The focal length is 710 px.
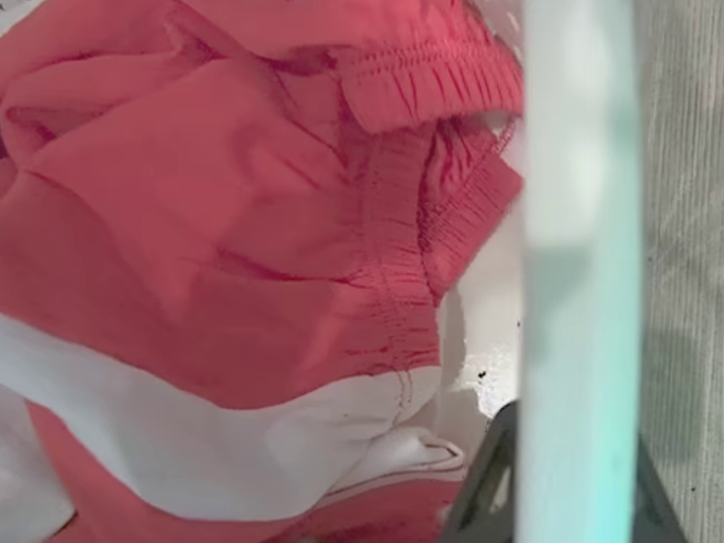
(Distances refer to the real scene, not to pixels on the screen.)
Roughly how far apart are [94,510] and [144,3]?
0.395 ft

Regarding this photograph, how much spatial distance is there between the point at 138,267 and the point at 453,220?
75mm

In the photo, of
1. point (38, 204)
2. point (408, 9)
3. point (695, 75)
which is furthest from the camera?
point (695, 75)

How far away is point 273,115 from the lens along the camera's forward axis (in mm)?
181

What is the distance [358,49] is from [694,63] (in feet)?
0.387

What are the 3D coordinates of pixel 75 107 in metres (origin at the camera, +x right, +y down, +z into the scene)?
(-0.067, -0.040, 0.196)

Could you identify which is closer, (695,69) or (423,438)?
(423,438)

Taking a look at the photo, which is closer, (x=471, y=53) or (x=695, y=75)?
(x=471, y=53)

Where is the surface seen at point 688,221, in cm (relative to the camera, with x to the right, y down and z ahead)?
(10.4, -1.7, 21.3)

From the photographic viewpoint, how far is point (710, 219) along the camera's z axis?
0.211 m

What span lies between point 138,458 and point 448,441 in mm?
77

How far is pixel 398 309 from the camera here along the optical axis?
18.7cm

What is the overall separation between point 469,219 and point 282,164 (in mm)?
48

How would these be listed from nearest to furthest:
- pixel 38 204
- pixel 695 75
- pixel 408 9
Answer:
pixel 408 9 < pixel 38 204 < pixel 695 75

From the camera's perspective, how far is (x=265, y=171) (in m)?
0.183

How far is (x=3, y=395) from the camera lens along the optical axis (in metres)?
0.185

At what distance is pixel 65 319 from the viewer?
169 mm

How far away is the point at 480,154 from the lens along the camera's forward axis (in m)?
0.185

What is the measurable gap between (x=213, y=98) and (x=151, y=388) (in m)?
0.068

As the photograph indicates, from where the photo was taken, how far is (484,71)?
0.165 metres

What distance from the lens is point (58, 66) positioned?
0.198 m

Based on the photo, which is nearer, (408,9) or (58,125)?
(408,9)

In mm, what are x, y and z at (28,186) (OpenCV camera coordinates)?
(-74, -19, 187)
